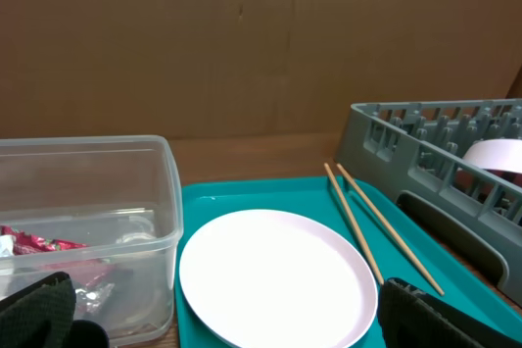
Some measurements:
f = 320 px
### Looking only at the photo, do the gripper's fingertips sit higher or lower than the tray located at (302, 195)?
Lower.

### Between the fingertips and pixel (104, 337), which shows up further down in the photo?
Pixel (104, 337).

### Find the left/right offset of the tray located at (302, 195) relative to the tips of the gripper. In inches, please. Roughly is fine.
Right: 4in.

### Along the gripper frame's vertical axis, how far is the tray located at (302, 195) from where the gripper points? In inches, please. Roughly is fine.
Down: 6in.

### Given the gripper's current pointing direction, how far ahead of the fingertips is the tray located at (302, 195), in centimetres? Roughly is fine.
33cm.

